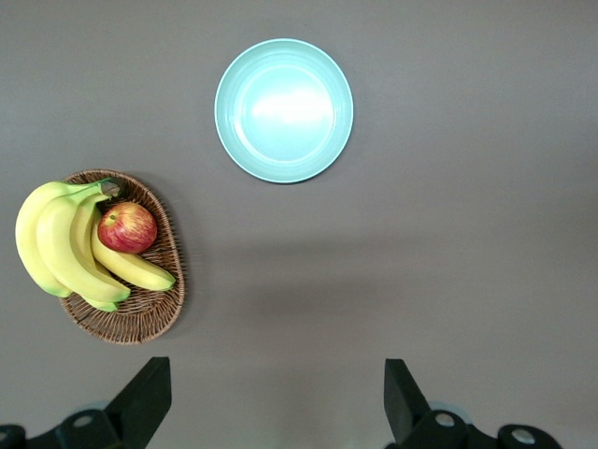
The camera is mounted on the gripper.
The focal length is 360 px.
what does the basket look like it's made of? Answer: woven wicker
At what distance from the camera does the wicker basket at (x=139, y=309) appear (m)? Digits only. Answer: 0.584
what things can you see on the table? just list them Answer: bananas, an apple, a basket, a plate
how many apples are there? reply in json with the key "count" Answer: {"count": 1}
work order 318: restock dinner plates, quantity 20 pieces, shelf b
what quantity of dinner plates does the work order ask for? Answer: 20 pieces
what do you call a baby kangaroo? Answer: a joey
